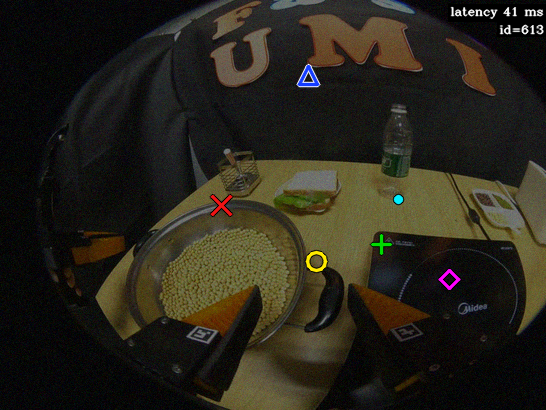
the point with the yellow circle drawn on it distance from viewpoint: 27.1cm
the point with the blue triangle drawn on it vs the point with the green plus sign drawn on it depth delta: 21.8cm
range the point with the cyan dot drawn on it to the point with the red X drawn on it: 36.4cm
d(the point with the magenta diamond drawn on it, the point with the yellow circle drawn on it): 20.3cm
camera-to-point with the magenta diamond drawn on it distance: 11.3cm
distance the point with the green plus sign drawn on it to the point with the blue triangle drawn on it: 56.3cm
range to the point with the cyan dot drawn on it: 33.3cm
